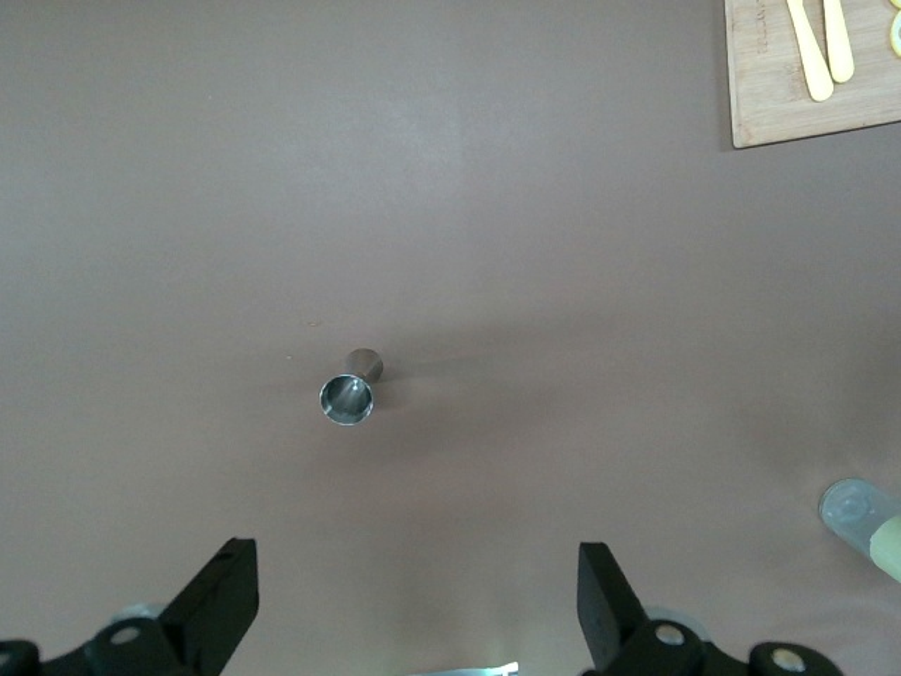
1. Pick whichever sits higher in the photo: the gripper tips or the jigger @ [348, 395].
The jigger @ [348, 395]
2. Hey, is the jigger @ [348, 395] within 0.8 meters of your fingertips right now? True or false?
True
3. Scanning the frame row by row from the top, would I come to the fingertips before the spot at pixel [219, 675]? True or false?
True
